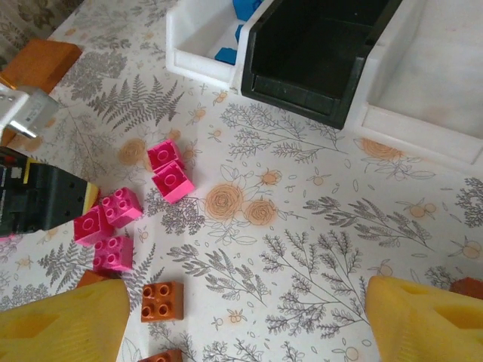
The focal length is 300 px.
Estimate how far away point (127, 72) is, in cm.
44.7
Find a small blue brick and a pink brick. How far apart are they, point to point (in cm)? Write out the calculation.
Small blue brick: pixel (227, 54), depth ≈ 35.3 cm
Pink brick: pixel (121, 207), depth ≈ 31.1 cm
Offset across the image ≈ 21.0 cm
Depth offset = 35.3 − 31.1 = 4.2 cm
Distance = √(offset across the image² + depth offset²) = √(21.0² + 4.2²) = 21.4 cm
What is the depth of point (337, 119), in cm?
27.6
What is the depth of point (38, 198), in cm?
25.3
